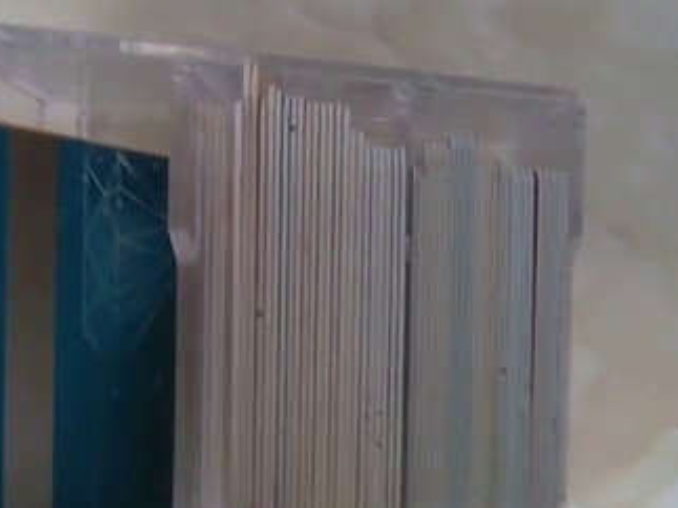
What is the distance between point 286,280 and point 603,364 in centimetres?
11.1

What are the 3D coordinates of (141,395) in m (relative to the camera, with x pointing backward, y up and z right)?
(-0.101, -0.018, -0.025)

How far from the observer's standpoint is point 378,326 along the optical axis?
10.9cm

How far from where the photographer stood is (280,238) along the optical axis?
0.337 ft

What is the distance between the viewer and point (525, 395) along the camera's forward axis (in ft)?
0.396

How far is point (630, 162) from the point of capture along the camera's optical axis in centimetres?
19.3

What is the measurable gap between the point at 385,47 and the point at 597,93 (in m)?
0.051

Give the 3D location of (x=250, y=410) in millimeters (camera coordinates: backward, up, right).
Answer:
(-101, -19, -11)

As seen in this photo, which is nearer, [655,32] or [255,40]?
[255,40]

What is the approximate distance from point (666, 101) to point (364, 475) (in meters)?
0.129

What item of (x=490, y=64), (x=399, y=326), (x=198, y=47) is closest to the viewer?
(x=399, y=326)

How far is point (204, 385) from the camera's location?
4.06 inches

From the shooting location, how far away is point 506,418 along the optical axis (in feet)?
0.390

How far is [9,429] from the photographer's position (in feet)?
0.281

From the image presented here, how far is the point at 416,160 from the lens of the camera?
113 millimetres

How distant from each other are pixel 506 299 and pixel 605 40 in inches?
3.76

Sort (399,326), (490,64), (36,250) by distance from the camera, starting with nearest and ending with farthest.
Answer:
1. (36,250)
2. (399,326)
3. (490,64)

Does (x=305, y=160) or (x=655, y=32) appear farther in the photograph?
(x=655, y=32)

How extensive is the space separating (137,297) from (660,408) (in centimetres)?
13.9

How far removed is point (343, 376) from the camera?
0.349ft

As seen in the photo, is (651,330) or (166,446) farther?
(651,330)

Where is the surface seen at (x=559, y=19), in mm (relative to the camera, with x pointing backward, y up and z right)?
(-186, 51, 48)

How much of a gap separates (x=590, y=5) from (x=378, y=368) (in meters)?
0.117
